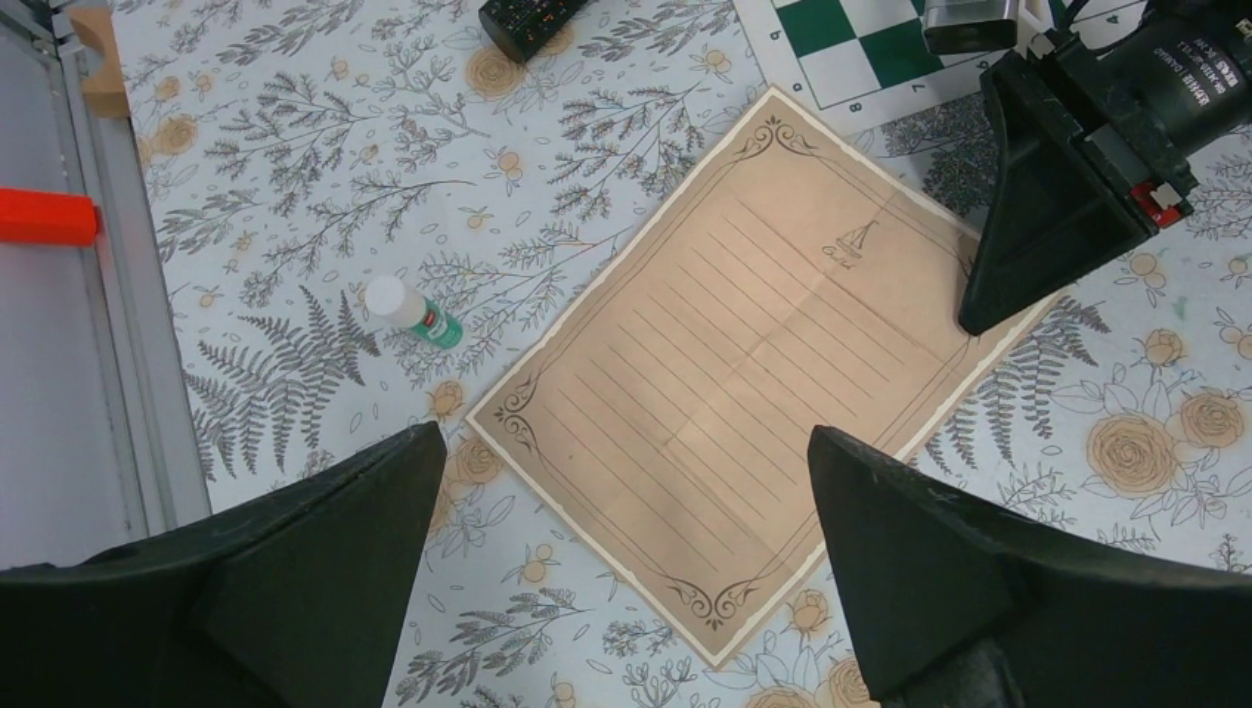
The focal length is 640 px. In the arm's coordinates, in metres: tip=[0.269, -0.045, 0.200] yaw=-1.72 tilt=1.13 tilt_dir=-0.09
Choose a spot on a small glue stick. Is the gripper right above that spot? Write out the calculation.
Small glue stick: pixel (397, 303)
Spot straight below the gripper: (672, 485)
Gap right in the image ≈ -0.116 m
Gap up in the image ≈ 0.077 m
Image right, in the arm's axes = (cos(yaw), sin(yaw)) = (cos(-1.72), sin(-1.72)) = (-0.149, -0.989)
Image up, in the arm's axes = (-sin(yaw), cos(yaw)) = (0.989, -0.149)
Move = gap right · image right + gap up · image up = -0.116 · (-0.149, -0.989) + 0.077 · (0.989, -0.149) = (0.093, 0.103) m
Target = tip + move = (0.269, -0.045) + (0.093, 0.103) = (0.362, 0.058) m
Length of the move = √(0.093² + 0.103²) = 0.139 m
Lined up (within 0.02 m)? 0.139 ≥ 0.02, so no
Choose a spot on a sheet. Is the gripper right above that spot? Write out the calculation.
Sheet: pixel (762, 325)
Spot straight below the gripper: (672, 485)
Gap right in the image ≈ 0.050 m
Gap up in the image ≈ 0.083 m
Image right, in the arm's axes = (cos(yaw), sin(yaw)) = (cos(-1.72), sin(-1.72)) = (-0.149, -0.989)
Image up, in the arm's axes = (-sin(yaw), cos(yaw)) = (0.989, -0.149)
Move = gap right · image right + gap up · image up = 0.050 · (-0.149, -0.989) + 0.083 · (0.989, -0.149) = (0.075, -0.062) m
Target = tip + move = (0.269, -0.045) + (0.075, -0.062) = (0.344, -0.107) m
Length of the move = √(0.075² + (-0.062)²) = 0.097 m
Lined up (within 0.02 m)? 0.097 ≥ 0.02, so no
